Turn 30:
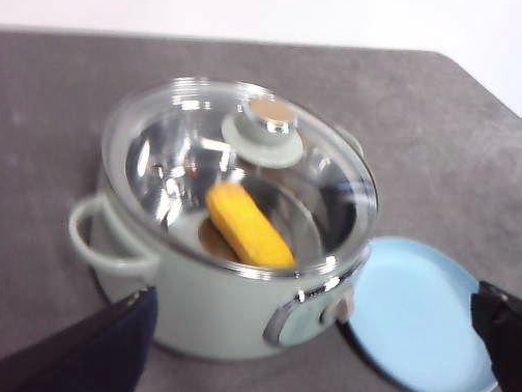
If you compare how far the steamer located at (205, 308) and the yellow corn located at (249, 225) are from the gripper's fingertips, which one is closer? the steamer
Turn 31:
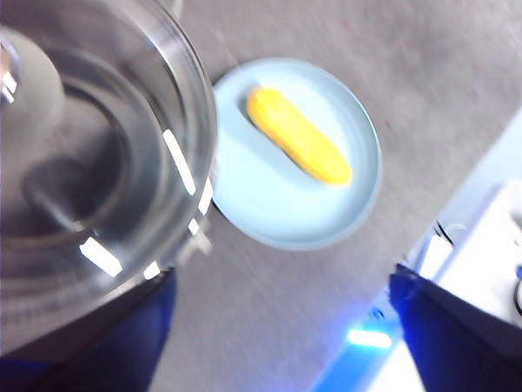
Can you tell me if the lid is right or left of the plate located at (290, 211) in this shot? left
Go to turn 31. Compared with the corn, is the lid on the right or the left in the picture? left
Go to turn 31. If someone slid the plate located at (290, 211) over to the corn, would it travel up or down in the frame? up
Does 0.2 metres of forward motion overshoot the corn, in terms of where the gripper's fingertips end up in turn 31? nope
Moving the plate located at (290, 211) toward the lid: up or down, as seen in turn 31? up
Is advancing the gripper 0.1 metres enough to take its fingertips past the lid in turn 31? nope
